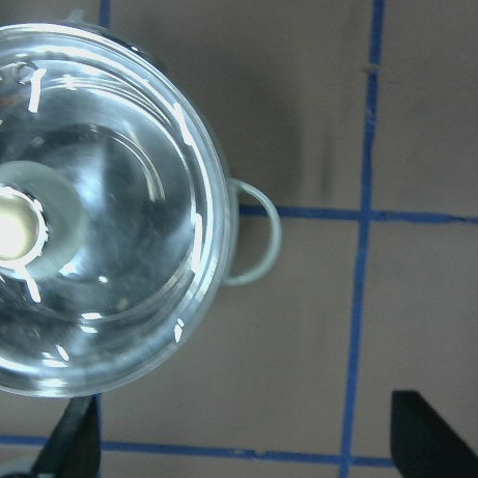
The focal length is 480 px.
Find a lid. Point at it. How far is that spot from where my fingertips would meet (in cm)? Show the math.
Where the fingertips would meet: at (242, 406), depth ≈ 16.0 cm
Lid: at (52, 216), depth ≈ 27.0 cm
Forward = object depth - fingertip depth = 27.0 - 16.0 = 11.0 cm
Right of the fingertips ≈ -9.9 cm
Down from the fingertips ≈ -6.6 cm
Total distance = √(forward² + right² + down²) = √(11.0² + (-9.9)² + (-6.6)²) = 16.2 cm
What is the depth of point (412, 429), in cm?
13.0
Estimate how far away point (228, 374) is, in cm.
46.3
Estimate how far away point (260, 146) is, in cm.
43.7
